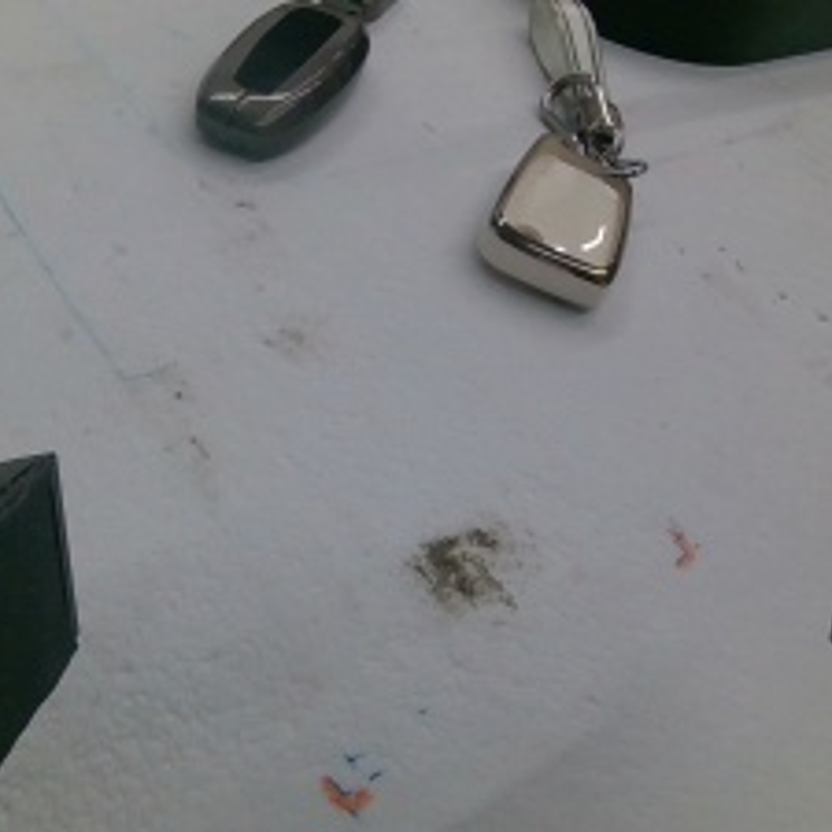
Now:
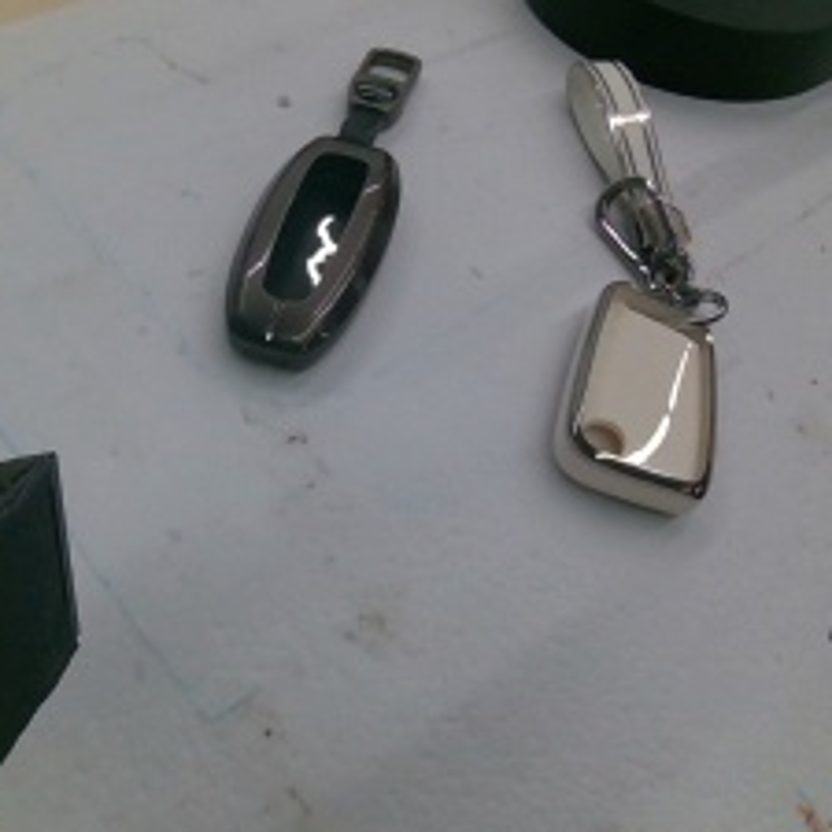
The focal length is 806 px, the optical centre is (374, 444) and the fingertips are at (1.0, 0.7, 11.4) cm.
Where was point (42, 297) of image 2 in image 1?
[31, 76]
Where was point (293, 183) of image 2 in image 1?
[272, 19]
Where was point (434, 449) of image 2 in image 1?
[370, 232]
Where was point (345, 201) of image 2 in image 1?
[316, 37]
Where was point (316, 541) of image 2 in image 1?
[250, 274]
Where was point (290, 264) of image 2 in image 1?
[260, 71]
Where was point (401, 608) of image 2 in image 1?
[320, 331]
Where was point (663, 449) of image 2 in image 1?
[576, 247]
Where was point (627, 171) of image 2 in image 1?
[572, 68]
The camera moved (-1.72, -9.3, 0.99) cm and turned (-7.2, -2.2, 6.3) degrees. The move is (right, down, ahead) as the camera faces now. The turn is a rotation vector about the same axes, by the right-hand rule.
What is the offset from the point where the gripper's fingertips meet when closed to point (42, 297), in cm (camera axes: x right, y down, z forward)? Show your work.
In image 1: (31, 76)
Lens distortion: small
Corrected for the turn = (31, 76) rotated by (7.2, 2.2, -6.3) degrees = (0, -5)
Shift in y = -5 - 297 = -302 px
Pixels from centre = -5 - 444 = -449 px
Depth = (focal length * move down - pixels from centre * move ahead) / shift = (806 * (-9.3) - (-449) * 0.99) / (-302) = (-7495.8 - (-444.51)) / (-302) = -7051.29 / (-302) = 23.3 cm
Right of the camera = (x - centre x) * depth / focal length = (42 - 374) * 23.3 / 806 = -9.6 cm
Down from the camera = (y - centre y) * depth / focal length = (297 - 444) * 23.3 / 806 = -4.2 cm
Offset = (right, down, depth) - fingertips = (-9.6, -4.2, 23.3) - (1.0, 0.7, 11.4) = (-10.6, -4.9, 11.9) cm
Between the fingers? no
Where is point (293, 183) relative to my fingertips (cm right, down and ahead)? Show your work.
In image 1: (272, 19)
Lens distortion: small
Corrected for the turn = (272, 19) rotated by (7.2, 2.2, -6.3) degrees = (241, -104)
Shift in y = -104 - 183 = -287 px
Pixels from centre = -104 - 444 = -548 px
Depth = (focal length * move down - pixels from centre * move ahead) / shift = (806 * (-9.3) - (-548) * 0.99) / (-287) = (-7495.8 - (-542.52)) / (-287) = -6953.28 / (-287) = 24.2 cm
Right of the camera = (x - centre x) * depth / focal length = (293 - 374) * 24.2 / 806 = -2.4 cm
Down from the camera = (y - centre y) * depth / focal length = (183 - 444) * 24.2 / 806 = -7.8 cm
Offset = (right, down, depth) - fingertips = (-2.4, -7.8, 24.2) - (1.0, 0.7, 11.4) = (-3.4, -8.5, 12.8) cm
Between the fingers? no
